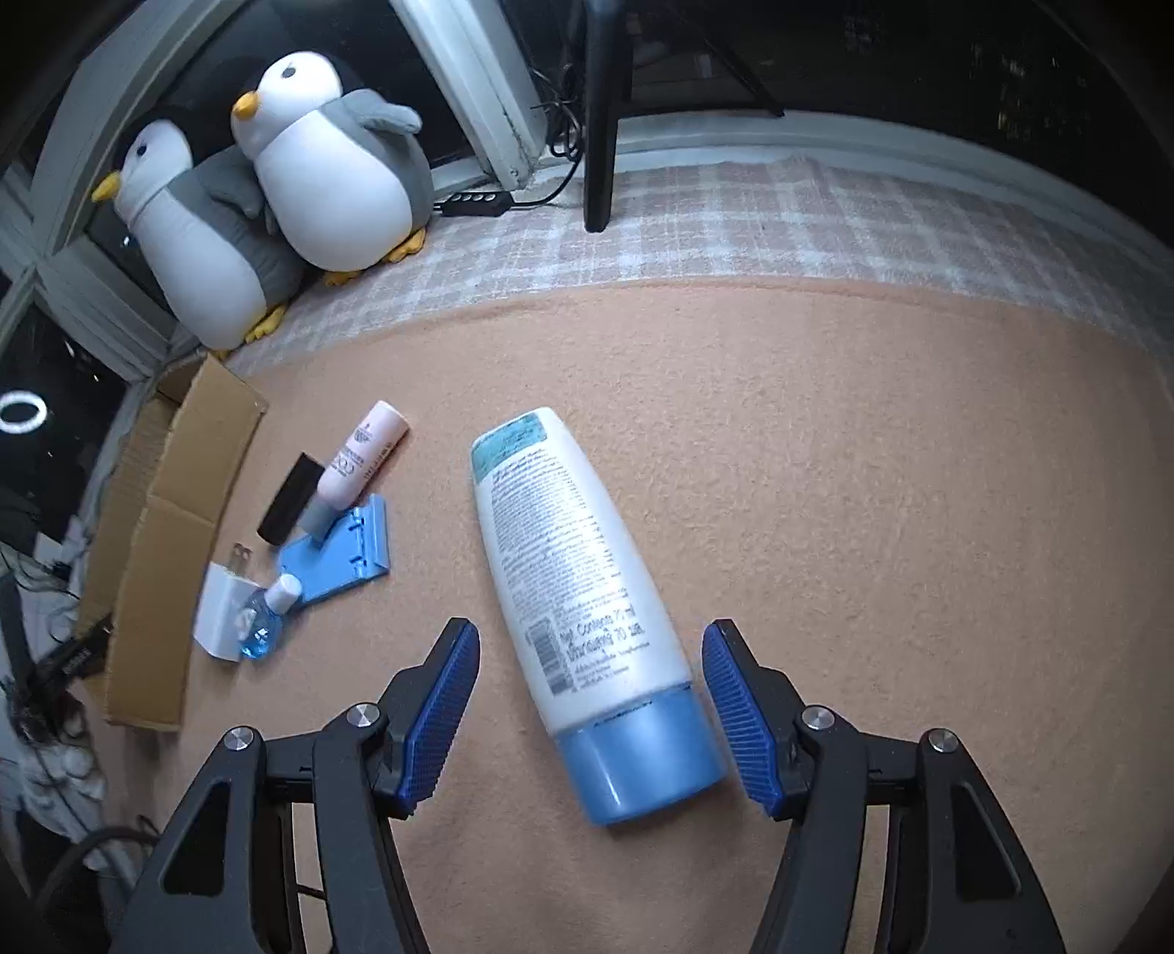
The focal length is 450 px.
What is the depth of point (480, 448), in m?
0.162
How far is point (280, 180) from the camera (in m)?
0.201
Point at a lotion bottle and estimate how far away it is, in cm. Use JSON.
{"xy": [605, 667], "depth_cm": 11.4}
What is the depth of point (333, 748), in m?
0.062
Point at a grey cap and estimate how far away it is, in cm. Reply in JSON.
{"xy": [320, 514], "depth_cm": 18.3}
